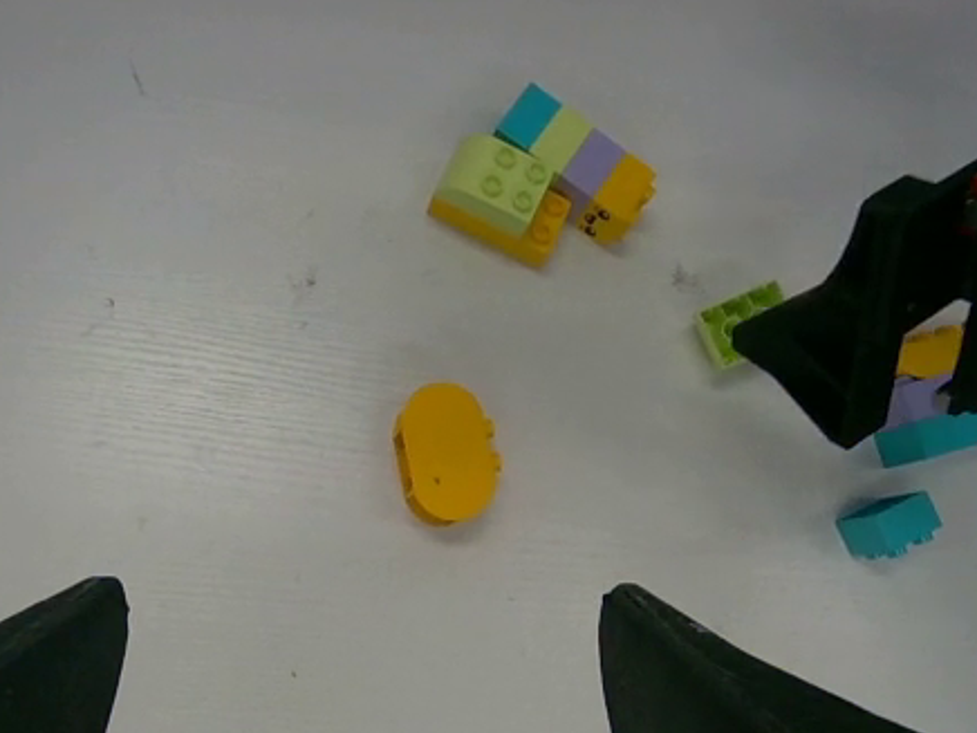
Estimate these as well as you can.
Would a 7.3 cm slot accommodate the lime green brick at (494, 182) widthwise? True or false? True
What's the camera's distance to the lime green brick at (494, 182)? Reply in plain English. Estimated at 40.4 cm.
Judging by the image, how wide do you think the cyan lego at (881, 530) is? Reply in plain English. Close to 2.7 cm.
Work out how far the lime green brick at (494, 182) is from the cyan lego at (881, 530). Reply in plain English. Around 24.7 cm, point to point.
